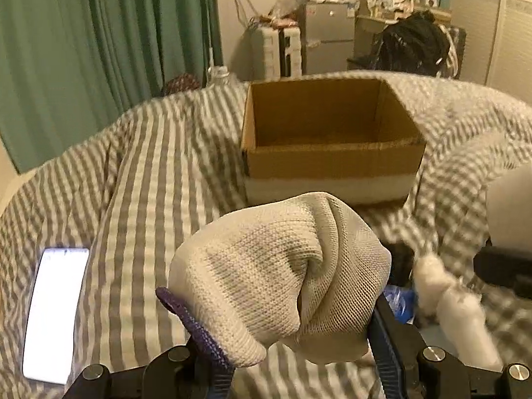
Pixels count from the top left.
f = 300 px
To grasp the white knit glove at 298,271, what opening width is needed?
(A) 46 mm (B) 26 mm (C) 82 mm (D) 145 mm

A

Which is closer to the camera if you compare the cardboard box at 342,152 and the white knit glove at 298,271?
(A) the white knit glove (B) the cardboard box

A

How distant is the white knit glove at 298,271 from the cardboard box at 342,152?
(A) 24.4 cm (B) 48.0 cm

A

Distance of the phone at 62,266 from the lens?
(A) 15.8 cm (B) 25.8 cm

B

